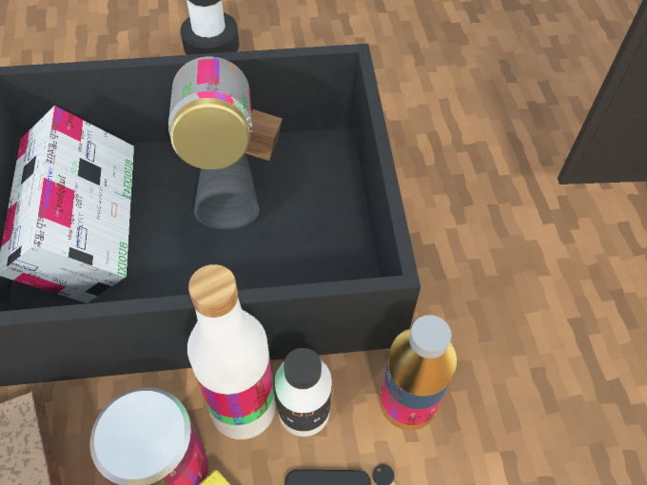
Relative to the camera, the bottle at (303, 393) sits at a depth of 0.547 m.
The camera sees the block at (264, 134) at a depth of 0.703 m.
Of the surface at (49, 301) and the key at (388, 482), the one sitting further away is the surface at (49, 301).
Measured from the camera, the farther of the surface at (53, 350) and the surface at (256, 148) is the surface at (256, 148).
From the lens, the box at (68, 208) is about 0.635 m away.
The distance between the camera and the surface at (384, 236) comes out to 0.649 m.
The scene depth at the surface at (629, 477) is 0.602 m.
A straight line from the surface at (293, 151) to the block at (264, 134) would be 0.097 m long.
